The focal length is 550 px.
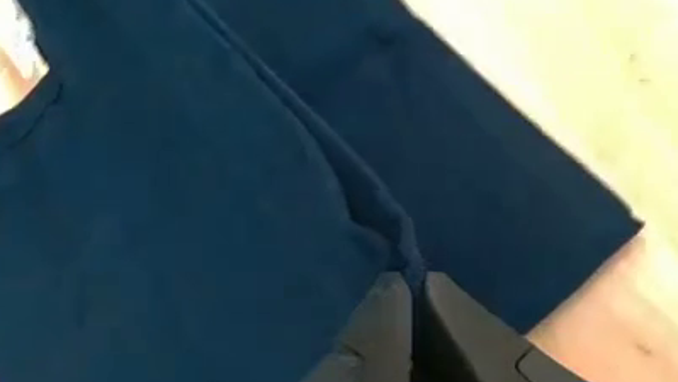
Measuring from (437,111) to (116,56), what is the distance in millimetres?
162

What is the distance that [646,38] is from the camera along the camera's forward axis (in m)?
0.164

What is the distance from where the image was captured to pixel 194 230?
0.221m

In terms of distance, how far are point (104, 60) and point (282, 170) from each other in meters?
0.125

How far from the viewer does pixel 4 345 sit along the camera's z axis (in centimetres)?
25.6

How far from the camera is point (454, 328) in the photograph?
78 mm

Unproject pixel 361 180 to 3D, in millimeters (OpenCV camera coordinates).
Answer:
(8, -3, 189)

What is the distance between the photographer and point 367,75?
203mm

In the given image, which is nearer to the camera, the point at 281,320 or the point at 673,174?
the point at 673,174

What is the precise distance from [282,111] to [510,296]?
10.6cm

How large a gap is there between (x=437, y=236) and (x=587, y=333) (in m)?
0.052

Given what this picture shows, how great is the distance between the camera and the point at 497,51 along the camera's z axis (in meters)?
0.185

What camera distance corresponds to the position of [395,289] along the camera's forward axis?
0.306 ft

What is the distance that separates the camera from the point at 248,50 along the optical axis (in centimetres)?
23.1

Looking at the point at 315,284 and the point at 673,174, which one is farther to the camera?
the point at 315,284

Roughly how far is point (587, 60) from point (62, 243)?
0.755 feet

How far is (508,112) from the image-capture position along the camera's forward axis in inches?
6.93

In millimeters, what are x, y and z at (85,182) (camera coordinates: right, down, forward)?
(-116, -4, 259)

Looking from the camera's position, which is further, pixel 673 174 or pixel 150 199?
pixel 150 199

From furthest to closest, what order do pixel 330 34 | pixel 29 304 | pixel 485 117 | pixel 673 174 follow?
1. pixel 29 304
2. pixel 330 34
3. pixel 485 117
4. pixel 673 174

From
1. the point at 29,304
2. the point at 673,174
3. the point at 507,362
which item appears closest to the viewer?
the point at 507,362

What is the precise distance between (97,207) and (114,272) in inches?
1.31

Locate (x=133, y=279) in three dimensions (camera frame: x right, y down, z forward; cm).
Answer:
(-8.4, 3.6, 22.9)
